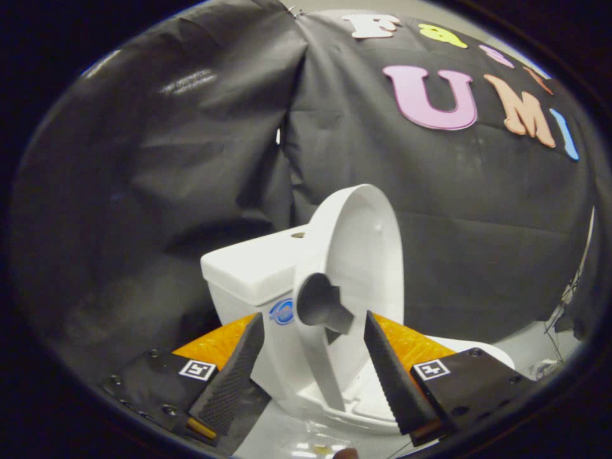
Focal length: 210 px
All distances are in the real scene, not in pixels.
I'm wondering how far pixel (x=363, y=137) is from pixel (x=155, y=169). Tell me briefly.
Looks like 0.562 m.
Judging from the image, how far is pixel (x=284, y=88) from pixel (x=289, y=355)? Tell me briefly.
Roughly 0.729 m.
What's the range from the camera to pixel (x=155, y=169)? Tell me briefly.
Approximately 0.279 m.
